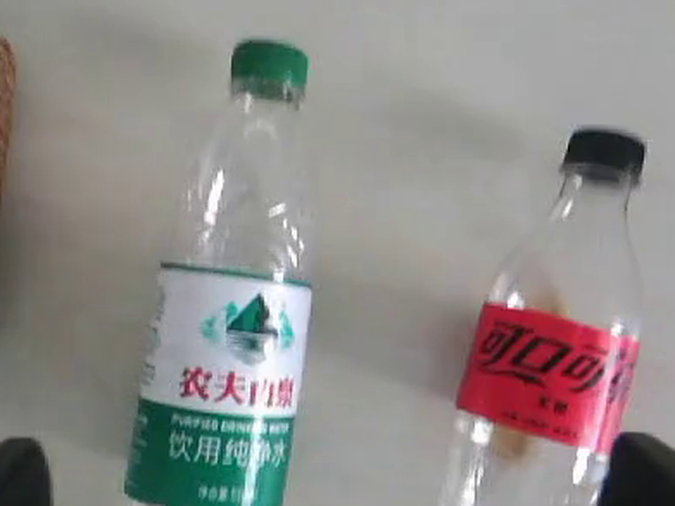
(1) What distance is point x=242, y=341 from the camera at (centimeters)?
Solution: 30.7
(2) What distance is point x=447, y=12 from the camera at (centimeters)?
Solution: 38.5
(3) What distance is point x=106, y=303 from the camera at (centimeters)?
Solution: 37.3
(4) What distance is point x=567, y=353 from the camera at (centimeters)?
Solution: 31.0
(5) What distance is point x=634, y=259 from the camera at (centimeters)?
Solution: 36.8
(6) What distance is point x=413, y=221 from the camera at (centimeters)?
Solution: 37.5
